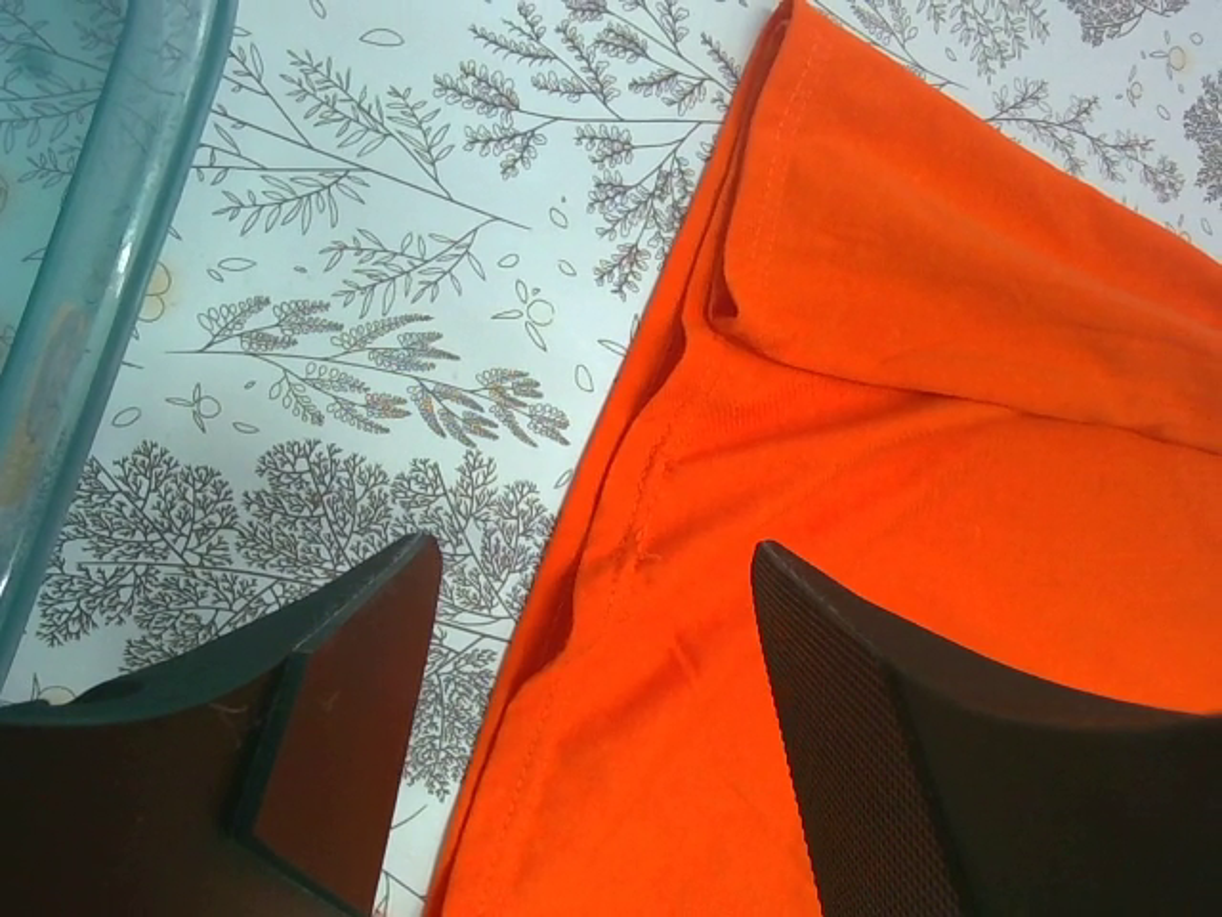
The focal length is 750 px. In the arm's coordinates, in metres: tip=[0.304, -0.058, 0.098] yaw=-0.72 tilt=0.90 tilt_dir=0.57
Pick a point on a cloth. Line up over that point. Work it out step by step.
Cloth: at (927, 367)
Going straight down, the gripper lands at: (503, 517)
Offset right in the image ~ 0.148 m
Offset up in the image ~ 0.050 m
Image right, in the arm's axes = (cos(yaw), sin(yaw)) = (cos(-0.72), sin(-0.72)) = (0.752, -0.659)
Image up, in the arm's axes = (-sin(yaw), cos(yaw)) = (0.659, 0.752)
Move = offset right * image right + offset up * image up = 0.148 * (0.752, -0.659) + 0.050 * (0.659, 0.752) = (0.144, -0.060) m
New position = tip + move = (0.304, -0.058) + (0.144, -0.060) = (0.448, -0.118) m
Length of the move = sqrt(0.144**2 + (-0.060)**2) = 0.156 m
Lined up before the move (within 0.02 m)? 0.156 >= 0.02, so no
